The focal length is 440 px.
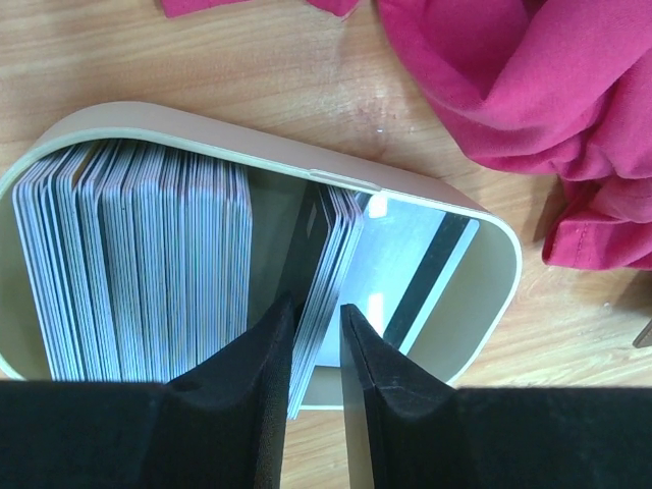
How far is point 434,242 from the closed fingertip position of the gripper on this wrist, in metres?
0.060

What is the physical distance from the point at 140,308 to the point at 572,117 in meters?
0.135

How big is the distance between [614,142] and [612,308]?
0.198 metres

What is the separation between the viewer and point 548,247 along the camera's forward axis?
231mm

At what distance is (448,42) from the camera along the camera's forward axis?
0.463 ft

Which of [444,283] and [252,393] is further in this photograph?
[444,283]

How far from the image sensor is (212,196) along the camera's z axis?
0.111 meters

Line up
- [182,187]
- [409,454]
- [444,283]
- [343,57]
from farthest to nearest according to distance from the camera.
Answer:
[444,283], [343,57], [182,187], [409,454]

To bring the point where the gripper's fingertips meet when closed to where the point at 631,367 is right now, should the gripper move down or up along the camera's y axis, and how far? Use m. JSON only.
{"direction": "down", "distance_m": 0.076}

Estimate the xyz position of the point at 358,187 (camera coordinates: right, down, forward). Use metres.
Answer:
(0.010, -0.017, 0.136)

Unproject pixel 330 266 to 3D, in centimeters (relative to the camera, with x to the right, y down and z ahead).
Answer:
(0.1, 0.7, 13.2)

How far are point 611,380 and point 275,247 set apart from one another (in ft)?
1.037

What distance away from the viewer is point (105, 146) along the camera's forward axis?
12.1cm

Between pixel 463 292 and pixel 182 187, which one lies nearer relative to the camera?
pixel 182 187

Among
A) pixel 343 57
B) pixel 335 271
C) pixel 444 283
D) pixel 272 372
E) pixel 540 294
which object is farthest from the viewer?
pixel 540 294

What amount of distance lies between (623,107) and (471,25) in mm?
53

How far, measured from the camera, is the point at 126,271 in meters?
0.113

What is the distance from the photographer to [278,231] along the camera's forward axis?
17.2cm

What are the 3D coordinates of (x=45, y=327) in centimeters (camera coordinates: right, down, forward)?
(-7.3, 2.2, 11.2)

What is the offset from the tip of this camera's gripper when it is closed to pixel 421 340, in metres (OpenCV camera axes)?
(0.049, 0.027, 0.064)

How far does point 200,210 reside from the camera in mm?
111

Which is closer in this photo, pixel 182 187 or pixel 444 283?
pixel 182 187

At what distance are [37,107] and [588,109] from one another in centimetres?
17.7

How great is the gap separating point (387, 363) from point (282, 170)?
0.204 ft

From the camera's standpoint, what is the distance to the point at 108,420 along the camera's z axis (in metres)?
0.032

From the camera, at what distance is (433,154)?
0.193 m

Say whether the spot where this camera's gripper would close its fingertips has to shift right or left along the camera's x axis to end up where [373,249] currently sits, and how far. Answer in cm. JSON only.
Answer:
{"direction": "right", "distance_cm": 2.2}
